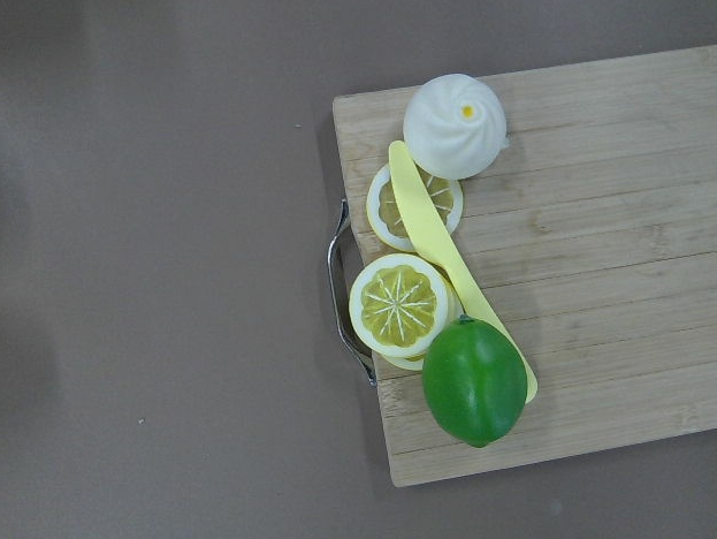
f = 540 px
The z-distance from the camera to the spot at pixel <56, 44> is 335 millimetres.
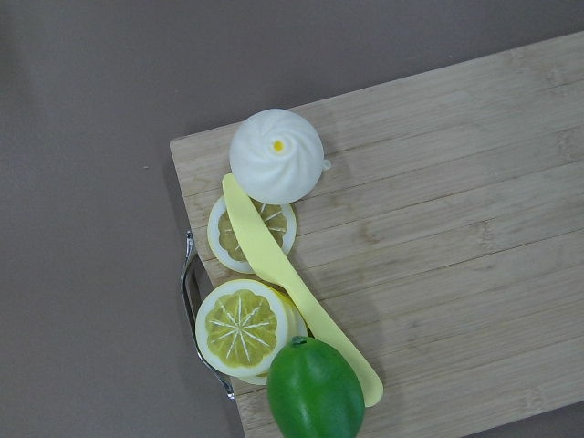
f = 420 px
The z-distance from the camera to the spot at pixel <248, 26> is 305 millimetres.
